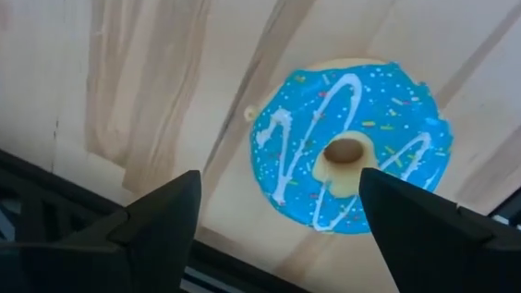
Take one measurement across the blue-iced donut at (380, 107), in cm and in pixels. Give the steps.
Actual size: about 7.9 cm
Opposite edges: (265, 195), (428, 88)
Size in the image = sqrt((428 - 265)^2 + (195 - 88)^2) = 195 px
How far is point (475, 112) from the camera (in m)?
0.137
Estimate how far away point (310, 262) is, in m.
0.195
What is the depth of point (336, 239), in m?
0.183
